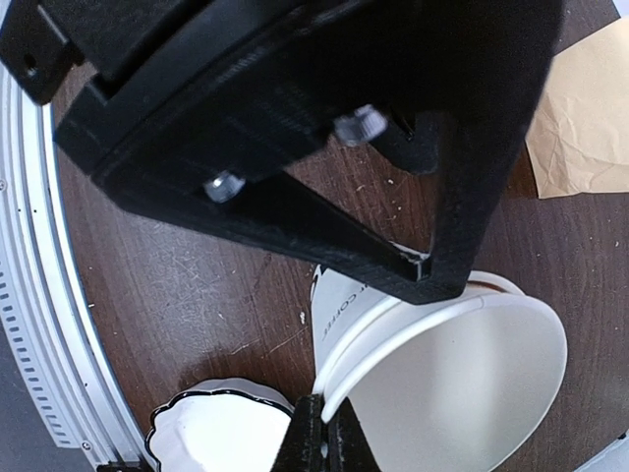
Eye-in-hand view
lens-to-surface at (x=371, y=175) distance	25.0 cm.
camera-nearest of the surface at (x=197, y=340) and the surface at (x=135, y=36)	The surface at (x=135, y=36).
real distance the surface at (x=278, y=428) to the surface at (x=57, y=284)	22.7 cm.
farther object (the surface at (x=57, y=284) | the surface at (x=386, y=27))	The surface at (x=57, y=284).
